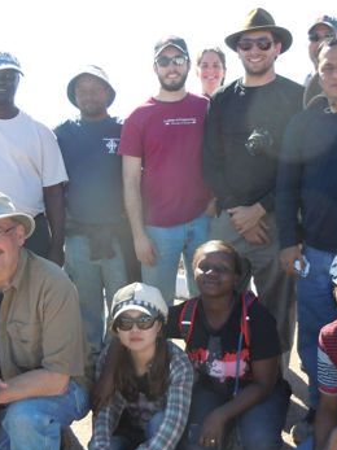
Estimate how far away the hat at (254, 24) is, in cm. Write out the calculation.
Endpoints: (224, 39), (292, 39)
True span ≈ 30.2 cm
Span in pixels = 292 − 224 = 68 px
Focal length ≈ 720 px
Depth = focal length × true span / span in pixels = 720 × 30.2 / 68 = 319.8 cm
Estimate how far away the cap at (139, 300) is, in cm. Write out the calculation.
Endpoints: (110, 307), (168, 307)
True span ≈ 20.2 cm
Span in pixels = 168 − 110 = 58 px
Depth = focal length × true span / span in pixels = 720 × 20.2 / 58 = 250.8 cm
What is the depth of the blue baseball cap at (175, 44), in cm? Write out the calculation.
Endpoints: (153, 47), (187, 47)
True span ≈ 15.9 cm
Span in pixels = 187 − 153 = 34 px
Depth = focal length × true span / span in pixels = 720 × 15.9 / 34 = 336.7 cm
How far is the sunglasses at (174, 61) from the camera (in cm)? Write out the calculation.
Endpoints: (155, 61), (188, 61)
True span ≈ 14.7 cm
Span in pixels = 188 − 155 = 33 px
Depth = focal length × true span / span in pixels = 720 × 14.7 / 33 = 320.7 cm
